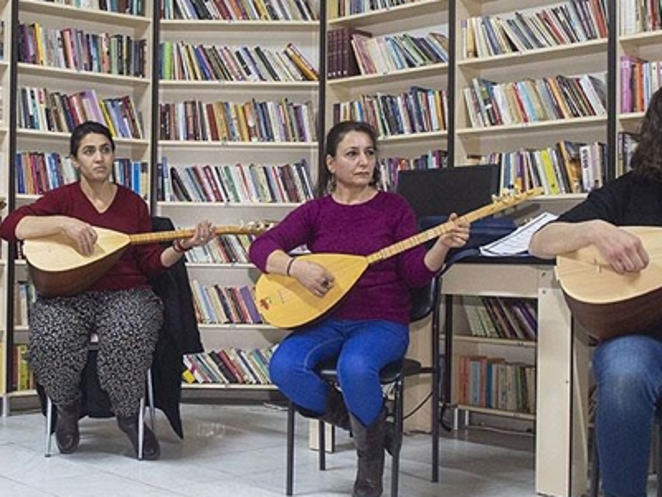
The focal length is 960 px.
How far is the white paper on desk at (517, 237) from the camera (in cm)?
304.9
